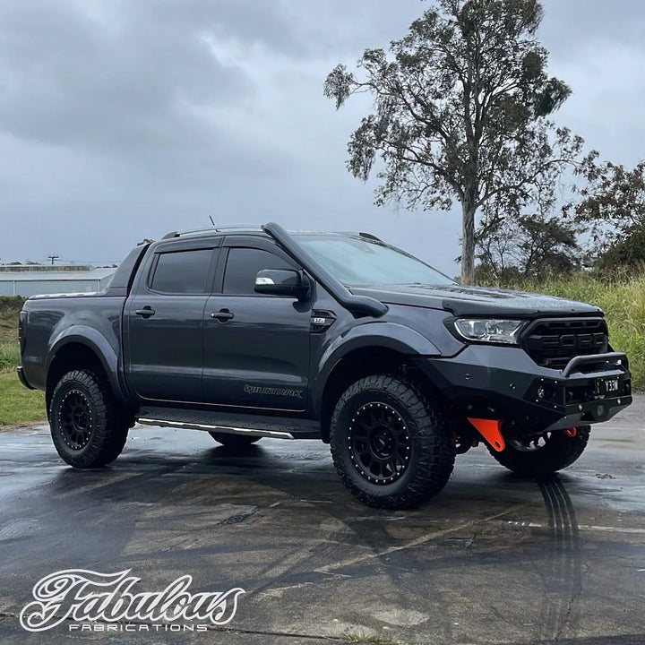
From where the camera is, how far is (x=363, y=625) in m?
3.75

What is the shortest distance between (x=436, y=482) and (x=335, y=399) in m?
0.97

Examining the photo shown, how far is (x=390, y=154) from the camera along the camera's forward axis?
141 ft

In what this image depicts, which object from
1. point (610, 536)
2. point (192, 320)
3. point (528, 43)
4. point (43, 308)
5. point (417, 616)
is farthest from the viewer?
point (528, 43)

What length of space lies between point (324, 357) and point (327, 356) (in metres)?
0.03

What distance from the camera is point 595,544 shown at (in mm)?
4922

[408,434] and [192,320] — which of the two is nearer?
[408,434]

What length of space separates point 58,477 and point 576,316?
4.22 meters

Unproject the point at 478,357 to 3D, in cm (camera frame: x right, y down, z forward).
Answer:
(92, 21, 534)

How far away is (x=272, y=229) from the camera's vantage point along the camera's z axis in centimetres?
657

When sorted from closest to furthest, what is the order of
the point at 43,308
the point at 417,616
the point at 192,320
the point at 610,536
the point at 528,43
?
the point at 417,616 → the point at 610,536 → the point at 192,320 → the point at 43,308 → the point at 528,43

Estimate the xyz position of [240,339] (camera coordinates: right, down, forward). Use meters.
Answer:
(-0.58, 0.12, 6.43)

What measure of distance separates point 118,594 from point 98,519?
1.58 metres

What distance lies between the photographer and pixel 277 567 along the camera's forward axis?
4574mm

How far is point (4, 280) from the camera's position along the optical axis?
6775cm

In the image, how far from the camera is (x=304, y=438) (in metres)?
6.17

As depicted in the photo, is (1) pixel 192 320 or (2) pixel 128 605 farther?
(1) pixel 192 320

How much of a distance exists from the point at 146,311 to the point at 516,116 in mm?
36603

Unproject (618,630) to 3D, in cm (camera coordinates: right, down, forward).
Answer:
(120, 125, 366)

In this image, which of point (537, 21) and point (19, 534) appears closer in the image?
point (19, 534)

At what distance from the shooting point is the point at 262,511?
19.2 ft

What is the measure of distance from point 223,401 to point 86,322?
5.55 ft

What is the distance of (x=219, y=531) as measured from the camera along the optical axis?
210 inches
